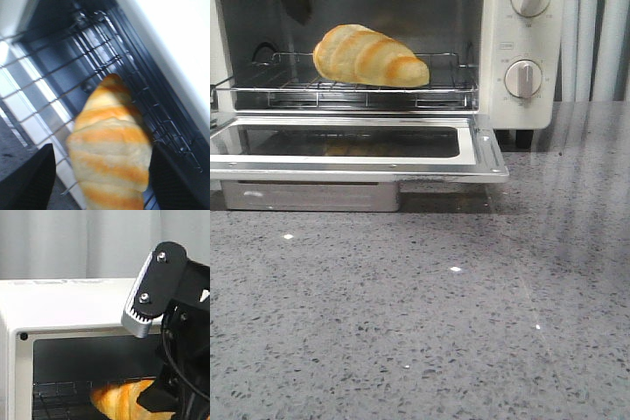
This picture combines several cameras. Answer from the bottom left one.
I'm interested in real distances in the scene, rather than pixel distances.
spatial distance pixel (62, 332) to pixel (189, 387): 14.9 cm.
pixel (14, 315) distance from viewpoint: 47.3 cm.
pixel (91, 333) z distance from camera: 47.4 cm.
pixel (208, 218) depth from viewpoint: 83.7 cm.
pixel (90, 347) depth from viewpoint: 67.5 cm.
